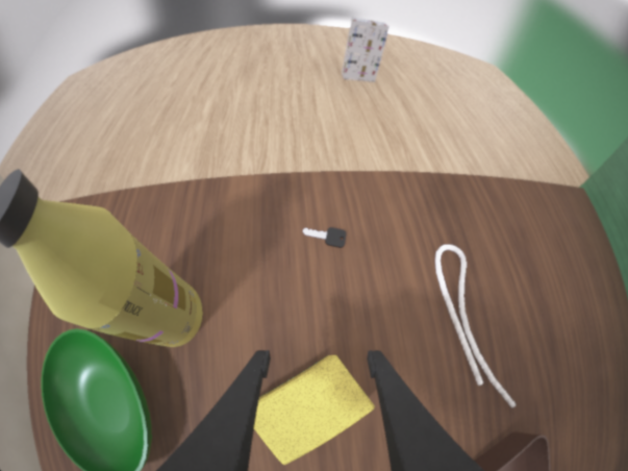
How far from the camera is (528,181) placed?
347 mm

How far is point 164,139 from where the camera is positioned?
1.568m

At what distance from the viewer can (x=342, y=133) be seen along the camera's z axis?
66.03 inches

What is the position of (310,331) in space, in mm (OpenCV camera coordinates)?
(-3, 87, 215)

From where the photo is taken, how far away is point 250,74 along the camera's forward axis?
205.3 cm

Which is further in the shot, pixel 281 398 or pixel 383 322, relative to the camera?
pixel 383 322

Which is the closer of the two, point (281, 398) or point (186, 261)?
point (281, 398)

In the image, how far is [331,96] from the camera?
191.8 centimetres

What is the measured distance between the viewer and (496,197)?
314mm

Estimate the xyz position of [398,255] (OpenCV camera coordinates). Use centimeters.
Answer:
(9.0, 2.2, 25.7)

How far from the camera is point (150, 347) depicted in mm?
191

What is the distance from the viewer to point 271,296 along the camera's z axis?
0.228m

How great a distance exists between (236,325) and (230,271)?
5.4 centimetres

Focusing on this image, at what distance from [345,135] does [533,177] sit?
195.3 centimetres

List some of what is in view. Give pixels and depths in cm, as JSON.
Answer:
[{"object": "key", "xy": [329, 236], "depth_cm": 25.9}, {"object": "bowl", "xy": [108, 397], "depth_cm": 15.5}, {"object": "bottle", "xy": [93, 267], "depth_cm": 8.3}, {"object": "sponge", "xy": [310, 410], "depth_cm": 15.4}]

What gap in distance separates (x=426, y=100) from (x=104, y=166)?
295.2 centimetres

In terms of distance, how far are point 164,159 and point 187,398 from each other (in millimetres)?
1724

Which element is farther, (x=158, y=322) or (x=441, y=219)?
(x=441, y=219)
